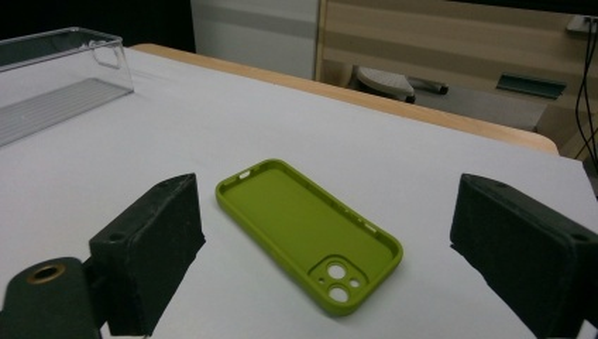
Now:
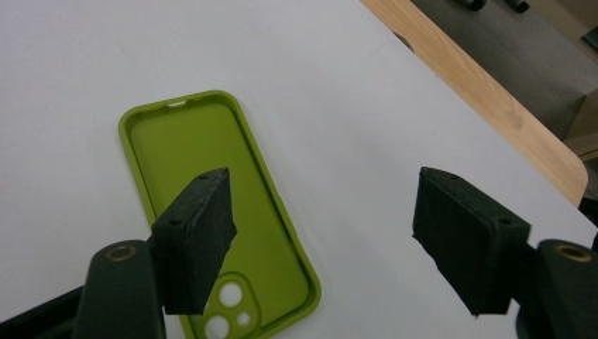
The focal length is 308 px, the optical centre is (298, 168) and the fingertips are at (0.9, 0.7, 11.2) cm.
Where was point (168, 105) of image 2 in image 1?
[239, 176]
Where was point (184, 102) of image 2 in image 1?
[248, 172]
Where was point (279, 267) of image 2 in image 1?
[363, 244]
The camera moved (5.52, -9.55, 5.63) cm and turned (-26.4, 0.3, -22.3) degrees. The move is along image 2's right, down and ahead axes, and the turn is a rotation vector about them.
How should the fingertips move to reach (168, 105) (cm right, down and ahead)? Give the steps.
Match in image 1: (239, 176)
Lens distortion: small
Corrected for the turn = (239, 176) rotated by (26.4, -0.3, 22.3) degrees = (262, 1)
Shift in y = 1 - 105 = -104 px
Pixels from centre = 1 - 168 = -167 px
Depth = (focal length × move down - pixels from centre × move ahead) / shift = (308 × (-9.55) - (-167) × 5.63) / (-104) = (-2941.4 - (-940.21)) / (-104) = -2001.19 / (-104) = 19.2 cm
Right of the camera = (x - centre x) × depth / focal length = (168 - 298) × 19.2 / 308 = -8.1 cm
Down from the camera = (y - centre y) × depth / focal length = (105 - 168) × 19.2 / 308 = -3.9 cm
From the fingertips = (right, down, depth) - fingertips = (-8.1, -3.9, 19.2) - (0.9, 0.7, 11.2) = (-9.0, -4.6, 8.0) cm
Would closing now pinch that exact spot? no
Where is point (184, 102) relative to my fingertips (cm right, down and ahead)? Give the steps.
Match in image 1: (248, 172)
Lens distortion: small
Corrected for the turn = (248, 172) rotated by (26.4, -0.3, 22.3) degrees = (273, 0)
Shift in y = 0 - 102 = -102 px
Pixels from centre = 0 - 168 = -168 px
Depth = (focal length × move down - pixels from centre × move ahead) / shift = (308 × (-9.55) - (-168) × 5.63) / (-102) = (-2941.4 - (-945.84)) / (-102) = -1995.56 / (-102) = 19.6 cm
Right of the camera = (x - centre x) × depth / focal length = (184 - 298) × 19.6 / 308 = -7.3 cm
Down from the camera = (y - centre y) × depth / focal length = (102 - 168) × 19.6 / 308 = -4.2 cm
From the fingertips = (right, down, depth) - fingertips = (-7.3, -4.2, 19.6) - (0.9, 0.7, 11.2) = (-8.2, -4.9, 8.4) cm
Would closing now pinch that exact spot? no
